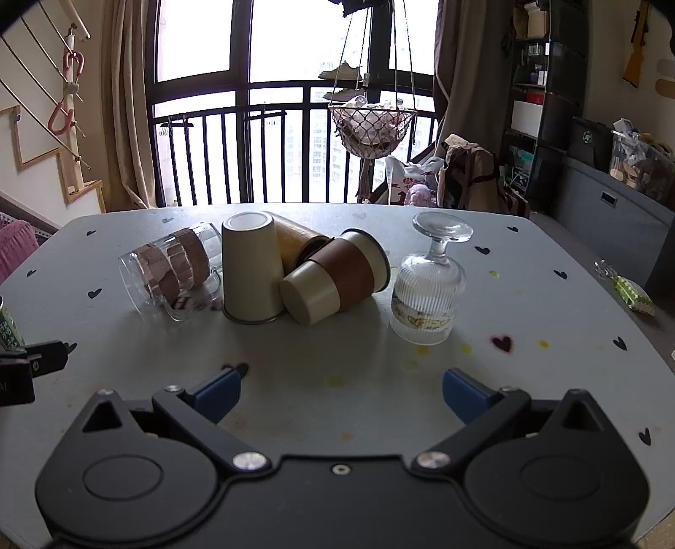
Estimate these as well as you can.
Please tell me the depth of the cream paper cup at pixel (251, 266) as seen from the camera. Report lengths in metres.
0.30 m
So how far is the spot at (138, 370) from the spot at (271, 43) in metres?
2.01 m
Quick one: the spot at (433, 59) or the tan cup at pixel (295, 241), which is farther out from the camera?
The spot at (433, 59)
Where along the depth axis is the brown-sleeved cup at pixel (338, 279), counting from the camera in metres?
0.31 m
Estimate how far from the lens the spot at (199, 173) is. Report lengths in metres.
1.88 m
